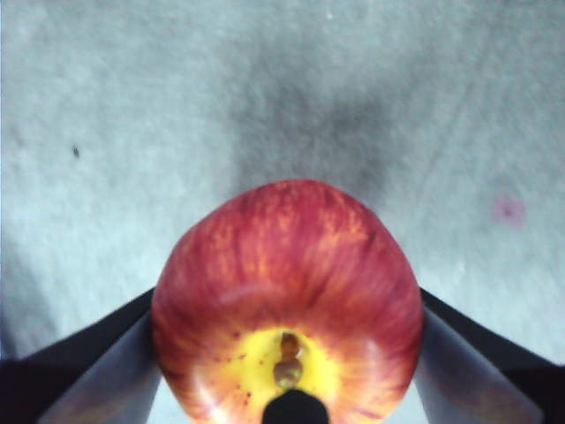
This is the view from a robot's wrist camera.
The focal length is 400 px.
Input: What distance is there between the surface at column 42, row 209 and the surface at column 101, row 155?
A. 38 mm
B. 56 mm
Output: A
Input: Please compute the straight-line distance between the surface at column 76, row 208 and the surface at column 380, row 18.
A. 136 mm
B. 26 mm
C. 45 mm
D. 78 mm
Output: A
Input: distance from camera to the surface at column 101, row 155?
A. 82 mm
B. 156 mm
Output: B
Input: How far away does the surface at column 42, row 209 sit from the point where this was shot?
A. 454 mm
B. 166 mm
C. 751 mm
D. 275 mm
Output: B
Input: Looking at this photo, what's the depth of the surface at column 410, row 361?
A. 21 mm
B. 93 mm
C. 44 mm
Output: B
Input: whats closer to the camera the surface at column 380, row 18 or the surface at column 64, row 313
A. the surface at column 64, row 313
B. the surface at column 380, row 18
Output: B
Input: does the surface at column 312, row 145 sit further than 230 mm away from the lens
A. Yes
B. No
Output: B
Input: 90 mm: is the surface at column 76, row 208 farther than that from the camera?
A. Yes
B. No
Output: A
